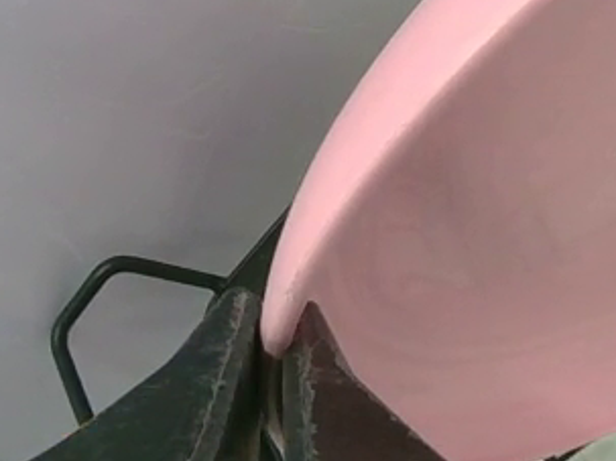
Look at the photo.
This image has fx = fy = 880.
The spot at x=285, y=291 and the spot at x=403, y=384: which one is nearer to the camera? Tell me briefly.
The spot at x=285, y=291, by the look of it.
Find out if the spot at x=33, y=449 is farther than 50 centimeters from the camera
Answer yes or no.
no
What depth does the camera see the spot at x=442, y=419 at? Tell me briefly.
Close to 18.9 centimeters.
